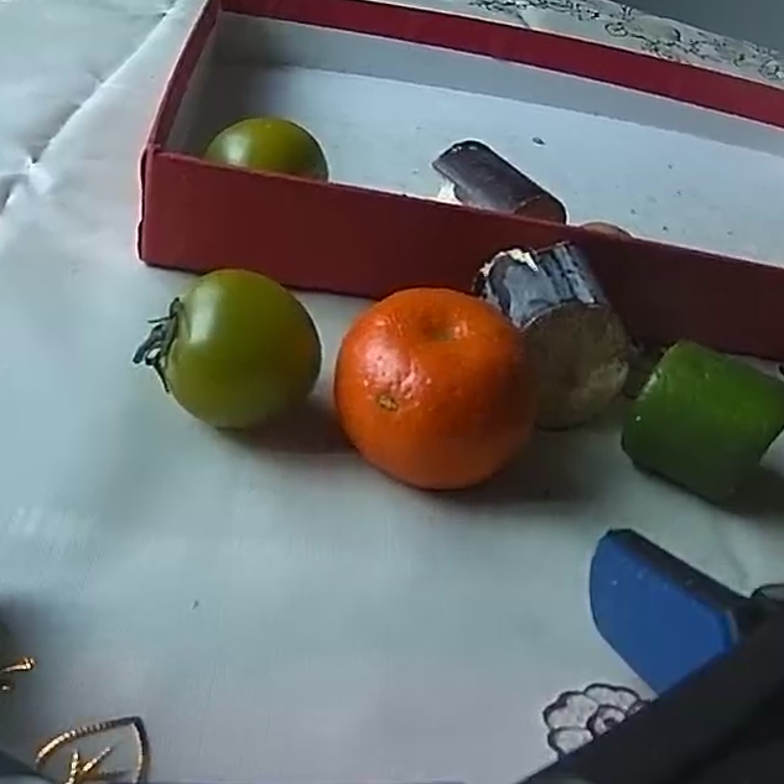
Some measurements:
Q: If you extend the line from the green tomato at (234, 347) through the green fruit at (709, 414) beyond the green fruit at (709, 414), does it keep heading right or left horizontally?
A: right
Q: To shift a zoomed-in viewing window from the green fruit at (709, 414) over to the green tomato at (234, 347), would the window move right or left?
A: left
